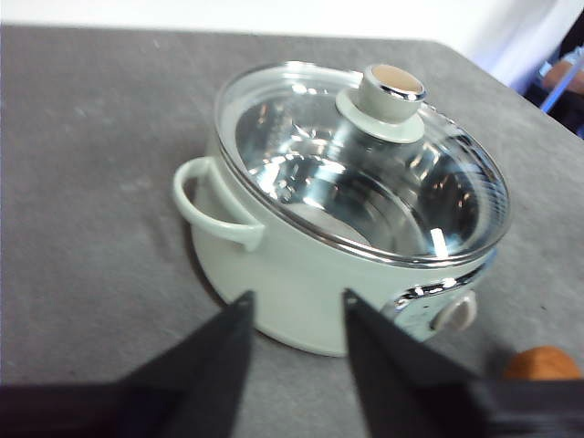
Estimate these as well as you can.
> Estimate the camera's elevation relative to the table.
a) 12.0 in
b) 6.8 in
a) 12.0 in
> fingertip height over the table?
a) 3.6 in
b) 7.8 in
b) 7.8 in
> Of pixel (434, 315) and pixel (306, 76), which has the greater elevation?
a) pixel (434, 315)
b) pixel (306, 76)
b) pixel (306, 76)
